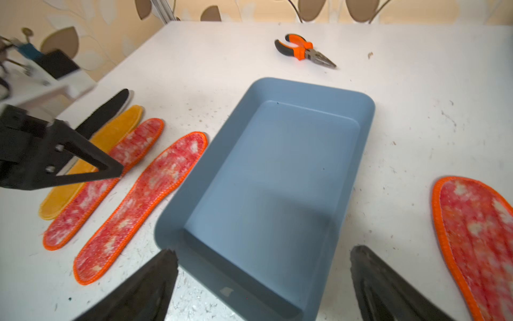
After spinning the image a full circle, would the outer red insole located at x=473, y=214 lie right or left of centre? right
Which of the yellow insole located at x=113, y=132 or the outer red insole located at x=473, y=214 leaves more empty space between itself and the top of the image? the outer red insole
To swap the places of the outer red insole located at x=473, y=214 and the yellow insole located at x=113, y=132, which way in the image must the outer red insole located at x=473, y=214 move, left or right? left
If the image is split into two equal columns numbered 0 and 1 from the right, which holds the red-speckled insole located at x=166, y=172, column 1 or column 0? column 1
If a second camera were placed far out along the first camera's view direction, facing back at it, which object would it see as more distant, the yellow insole located at x=113, y=132 or the outer red insole located at x=473, y=214? the outer red insole
From the wrist camera's view, if the gripper slides left, is it moving toward or away from the yellow insole located at x=113, y=132? toward
